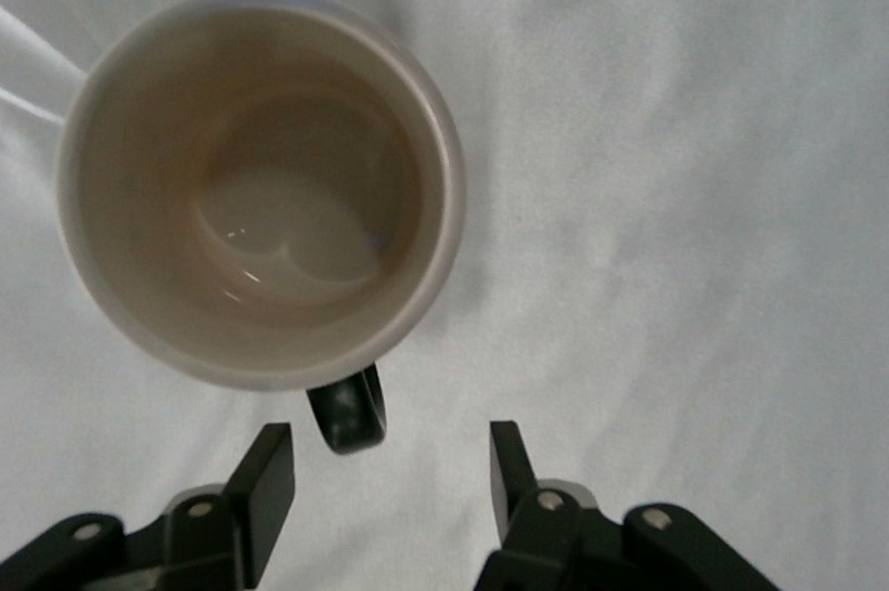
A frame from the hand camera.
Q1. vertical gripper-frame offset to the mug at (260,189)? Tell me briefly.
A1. Estimate: 2.8in up.

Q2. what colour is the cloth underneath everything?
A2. white or light grey

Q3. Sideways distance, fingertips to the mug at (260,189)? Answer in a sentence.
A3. That's 2.0in left.

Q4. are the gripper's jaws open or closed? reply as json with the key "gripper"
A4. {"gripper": "open"}

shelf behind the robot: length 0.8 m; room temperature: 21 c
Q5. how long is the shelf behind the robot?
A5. the shelf behind the robot is 0.8 m long.

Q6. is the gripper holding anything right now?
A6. no, nothing

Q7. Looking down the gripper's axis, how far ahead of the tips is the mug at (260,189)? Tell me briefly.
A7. Approx. 2.3in.

